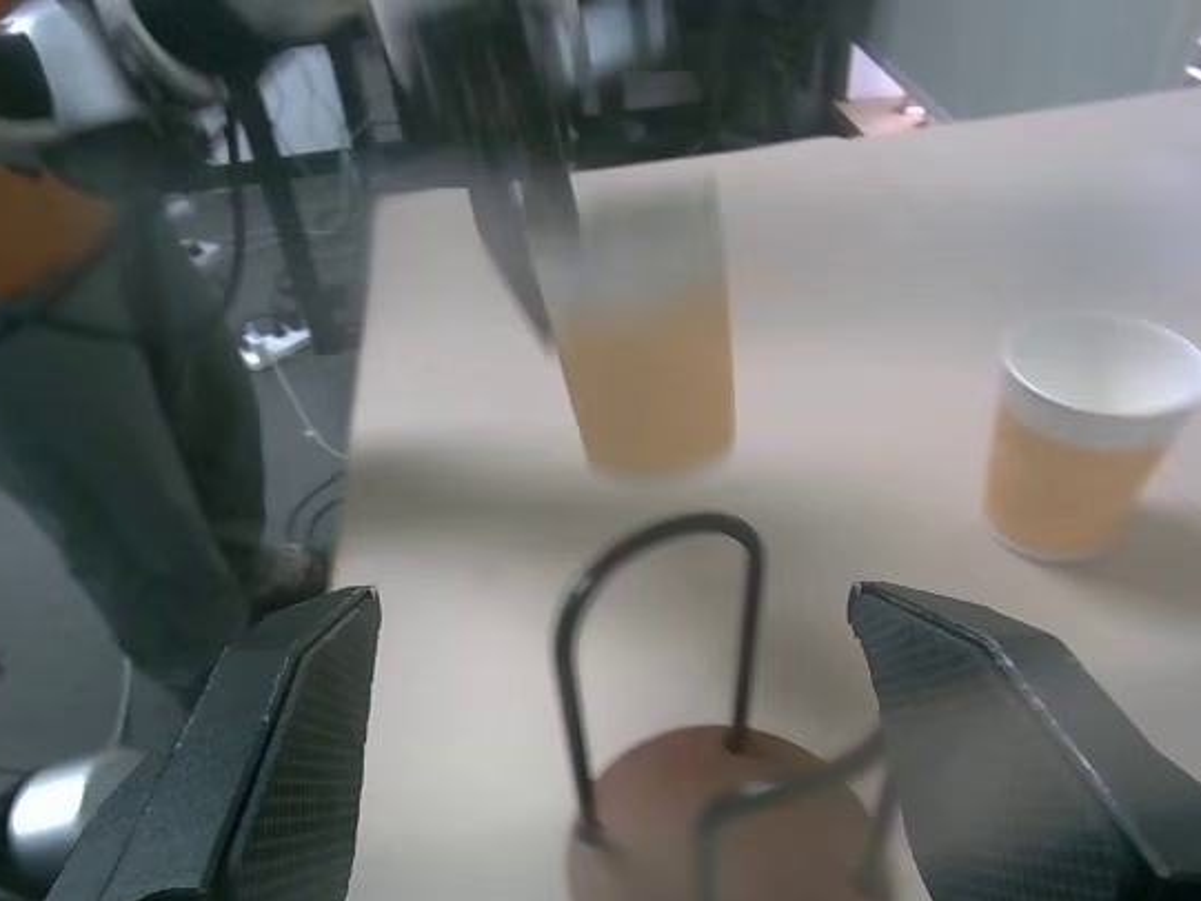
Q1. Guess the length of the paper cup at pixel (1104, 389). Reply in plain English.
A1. I'd say 98 millimetres.

